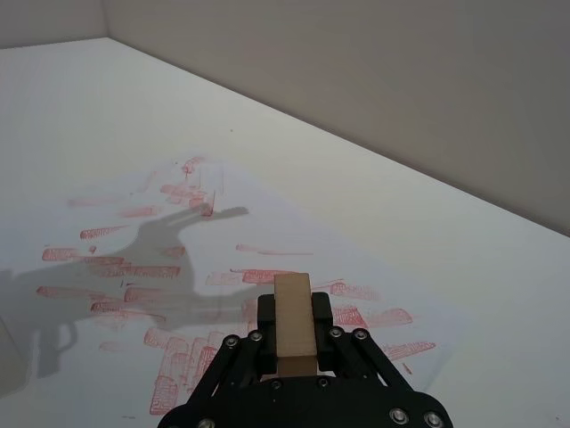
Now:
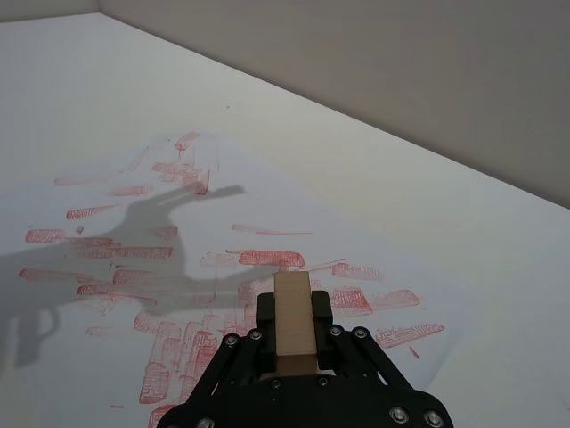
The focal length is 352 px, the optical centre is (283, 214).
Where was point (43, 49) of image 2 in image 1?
[56, 74]
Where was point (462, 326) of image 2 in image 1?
[453, 344]
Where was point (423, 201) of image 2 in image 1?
[417, 223]
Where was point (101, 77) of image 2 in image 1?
[111, 101]
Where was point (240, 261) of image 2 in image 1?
[244, 280]
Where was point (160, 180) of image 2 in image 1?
[168, 202]
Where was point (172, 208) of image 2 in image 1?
[180, 228]
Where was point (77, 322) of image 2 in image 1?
[91, 337]
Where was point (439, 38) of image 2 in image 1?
[431, 71]
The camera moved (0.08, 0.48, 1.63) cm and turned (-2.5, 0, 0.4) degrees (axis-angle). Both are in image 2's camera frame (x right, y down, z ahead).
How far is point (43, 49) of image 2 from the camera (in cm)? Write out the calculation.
Same point in image 1: (56, 74)
Lens distortion: small
Without the rotation = (56, 74) rotated by (2.5, 0, -0.4) degrees = (51, 58)
Shift in y = 58 - 49 = 9 px, too small to triangulate
Depth ≈ 50.4 cm
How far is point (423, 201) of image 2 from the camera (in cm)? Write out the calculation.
Same point in image 1: (417, 223)
Lens distortion: small
Without the rotation = (417, 223) rotated by (2.5, 0, -0.4) degrees = (417, 207)
Shift in x = 417 - 423 = -6 px, too small to triangulate
Depth ≈ 30.0 cm
